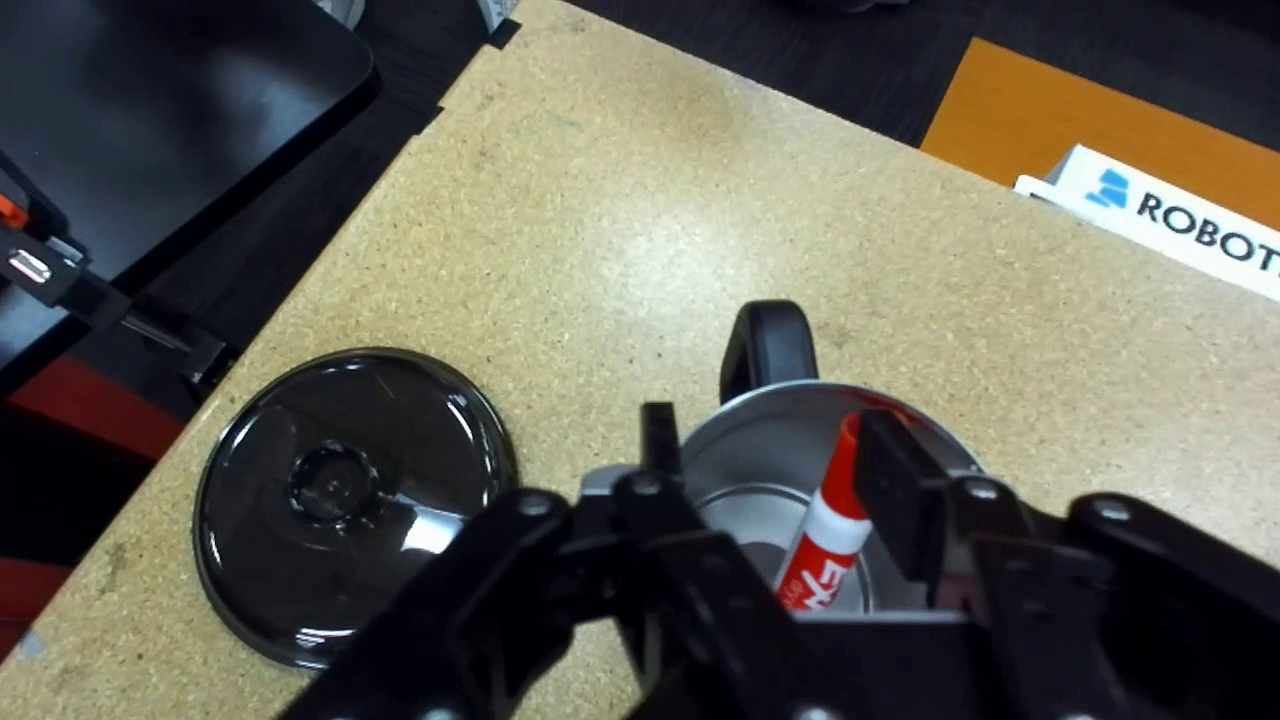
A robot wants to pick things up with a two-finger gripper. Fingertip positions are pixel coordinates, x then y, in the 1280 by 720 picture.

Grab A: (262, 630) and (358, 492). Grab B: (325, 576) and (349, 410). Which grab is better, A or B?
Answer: B

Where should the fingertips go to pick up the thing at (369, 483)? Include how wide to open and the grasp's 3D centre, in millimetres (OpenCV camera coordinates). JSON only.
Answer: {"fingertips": [[301, 556], [387, 425]], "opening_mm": 54, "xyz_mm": [-107, 46, 267]}

